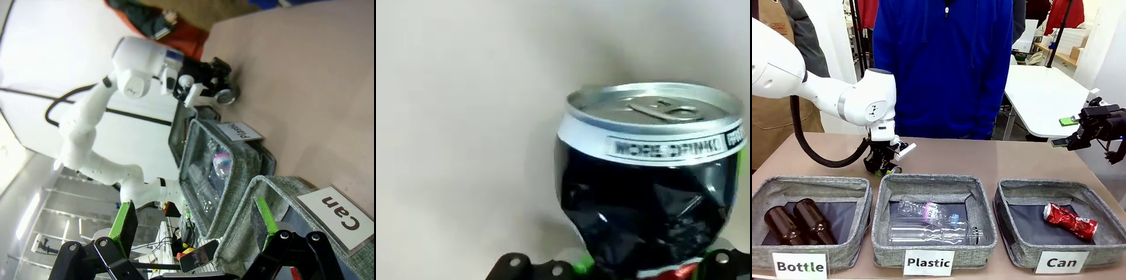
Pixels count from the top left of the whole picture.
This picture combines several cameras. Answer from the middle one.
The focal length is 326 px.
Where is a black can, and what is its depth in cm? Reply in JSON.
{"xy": [650, 178], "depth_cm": 8.5}
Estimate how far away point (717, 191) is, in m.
0.089
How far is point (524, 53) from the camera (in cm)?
13.0
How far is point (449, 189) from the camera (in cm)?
16.0
